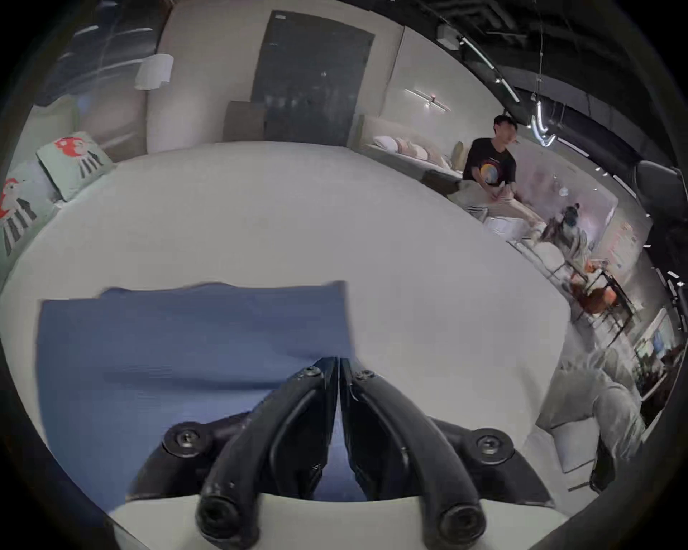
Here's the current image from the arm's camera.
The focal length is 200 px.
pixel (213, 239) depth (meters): 0.21
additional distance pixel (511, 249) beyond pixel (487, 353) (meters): 0.29
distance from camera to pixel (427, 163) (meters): 2.18
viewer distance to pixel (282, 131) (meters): 2.17
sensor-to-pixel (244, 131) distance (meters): 1.34
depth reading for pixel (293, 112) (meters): 2.04
